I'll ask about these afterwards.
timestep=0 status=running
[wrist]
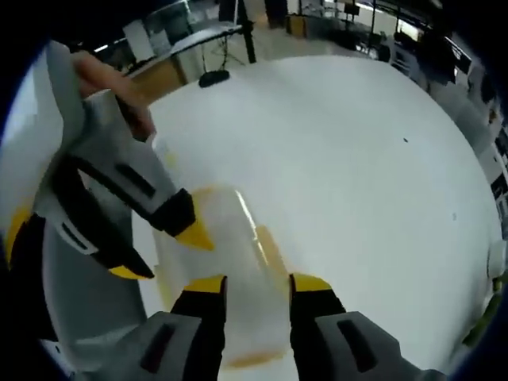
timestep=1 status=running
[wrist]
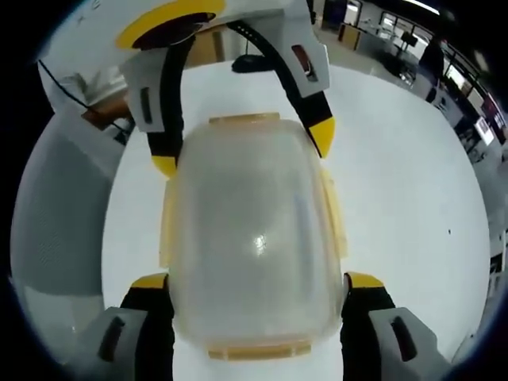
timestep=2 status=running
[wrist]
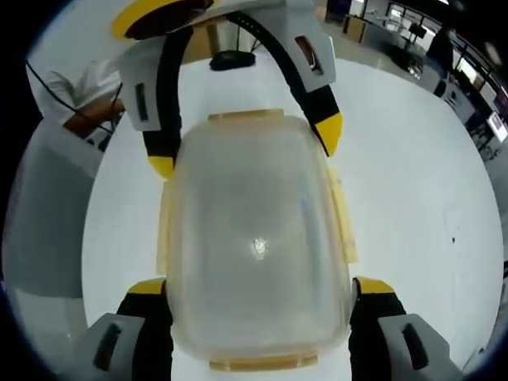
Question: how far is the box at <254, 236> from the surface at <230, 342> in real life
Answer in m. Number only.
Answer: 0.078

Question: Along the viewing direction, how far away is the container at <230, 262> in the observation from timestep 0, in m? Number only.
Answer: 0.201

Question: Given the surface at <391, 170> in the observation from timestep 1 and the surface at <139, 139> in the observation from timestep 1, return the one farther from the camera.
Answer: surface at <139, 139> in the observation from timestep 1

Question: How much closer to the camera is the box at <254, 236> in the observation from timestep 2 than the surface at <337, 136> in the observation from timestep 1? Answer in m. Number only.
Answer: 0.100

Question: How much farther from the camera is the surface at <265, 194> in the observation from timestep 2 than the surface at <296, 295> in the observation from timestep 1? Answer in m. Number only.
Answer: 0.035

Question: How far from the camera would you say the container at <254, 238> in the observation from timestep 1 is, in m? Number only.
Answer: 0.119

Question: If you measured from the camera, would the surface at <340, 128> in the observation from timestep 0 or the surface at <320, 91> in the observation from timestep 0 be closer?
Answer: surface at <340, 128> in the observation from timestep 0

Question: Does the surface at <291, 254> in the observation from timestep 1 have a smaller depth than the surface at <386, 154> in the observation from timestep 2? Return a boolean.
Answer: True

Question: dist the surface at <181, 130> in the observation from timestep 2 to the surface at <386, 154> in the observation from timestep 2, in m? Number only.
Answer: 0.303

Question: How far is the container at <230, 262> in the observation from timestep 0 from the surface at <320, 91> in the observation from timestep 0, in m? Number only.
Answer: 0.414

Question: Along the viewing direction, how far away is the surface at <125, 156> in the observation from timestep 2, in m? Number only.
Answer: 0.222

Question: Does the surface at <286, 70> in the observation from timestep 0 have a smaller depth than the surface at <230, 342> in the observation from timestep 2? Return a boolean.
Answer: False

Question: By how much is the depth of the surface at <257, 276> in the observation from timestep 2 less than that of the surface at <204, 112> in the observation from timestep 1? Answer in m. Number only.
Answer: 0.136

